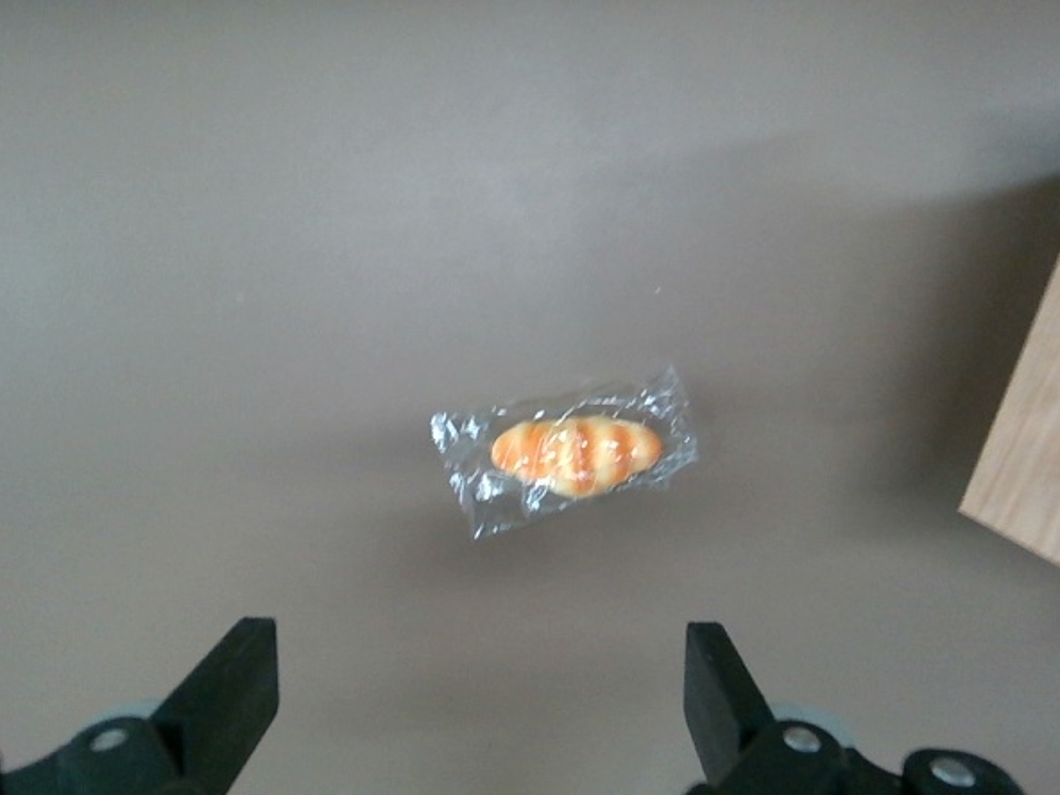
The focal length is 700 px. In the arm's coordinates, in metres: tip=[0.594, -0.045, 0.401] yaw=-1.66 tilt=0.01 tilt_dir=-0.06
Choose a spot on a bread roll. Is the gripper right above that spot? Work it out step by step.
Bread roll: pixel (575, 452)
Spot straight below the gripper: (509, 362)
Offset right in the image ≈ 0.050 m
Offset up in the image ≈ -0.065 m
Image right, in the arm's axes = (cos(yaw), sin(yaw)) = (cos(-1.66), sin(-1.66)) = (-0.089, -0.996)
Image up, in the arm's axes = (-sin(yaw), cos(yaw)) = (0.996, -0.089)
Move = offset right × image right + offset up × image up = 0.050 × (-0.089, -0.996) + (-0.065) × (0.996, -0.089) = (-0.069, -0.044) m
Goal = tip + move = (0.594, -0.045) + (-0.069, -0.044) = (0.525, -0.089) m
Distance to move = √((-0.069)² + (-0.044)²) = 0.082 m
Lined up (within 0.02 m)? 0.082 ≥ 0.02, so no
